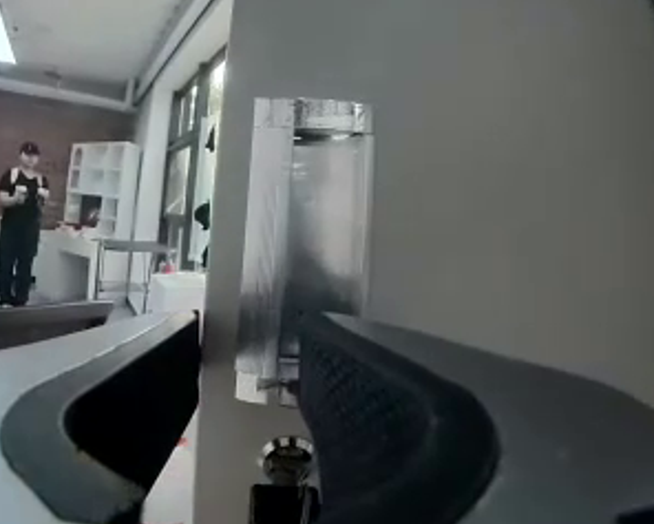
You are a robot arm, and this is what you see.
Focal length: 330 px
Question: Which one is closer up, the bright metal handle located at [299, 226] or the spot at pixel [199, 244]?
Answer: I'd say the bright metal handle located at [299, 226].

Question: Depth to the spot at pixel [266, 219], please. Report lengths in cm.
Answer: 11.1 cm.

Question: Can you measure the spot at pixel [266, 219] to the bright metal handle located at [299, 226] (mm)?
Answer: I get 12 mm.

